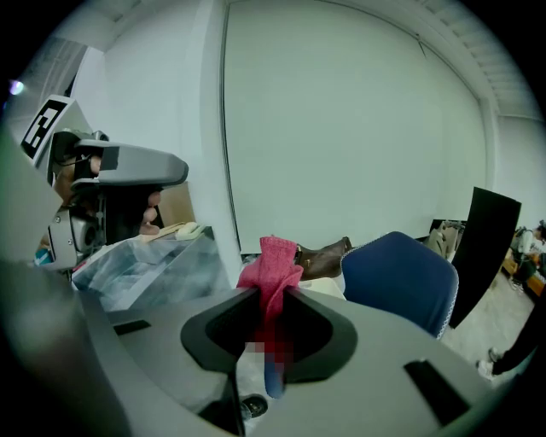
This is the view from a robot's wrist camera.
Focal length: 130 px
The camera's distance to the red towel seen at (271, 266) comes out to 0.099 m.
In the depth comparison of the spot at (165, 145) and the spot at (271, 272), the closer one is the spot at (271, 272).
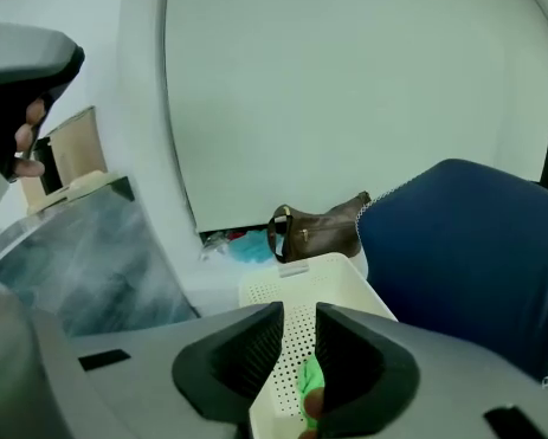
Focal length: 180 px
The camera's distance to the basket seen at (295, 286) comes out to 0.416 m.
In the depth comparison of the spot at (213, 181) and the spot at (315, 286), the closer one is the spot at (315, 286).
